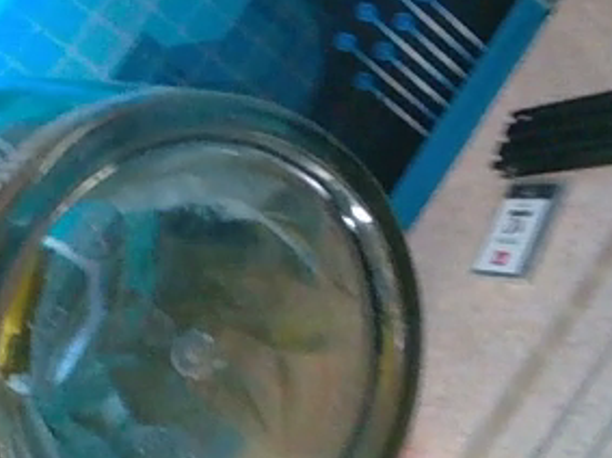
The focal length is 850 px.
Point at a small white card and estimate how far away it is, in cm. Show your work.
Position in the image: (522, 219)
Opposite edges: (497, 276), (536, 184)
Span in the image = √((536 − 497)² + (276 − 184)²) = 100 px
Actual span ≈ 8.1 cm
Depth = focal length × actual span ÷ span in the image = 850 × 8.1 ÷ 100 = 68.8 cm
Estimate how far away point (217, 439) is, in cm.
10.6
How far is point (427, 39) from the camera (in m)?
0.858
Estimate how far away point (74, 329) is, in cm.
9.7
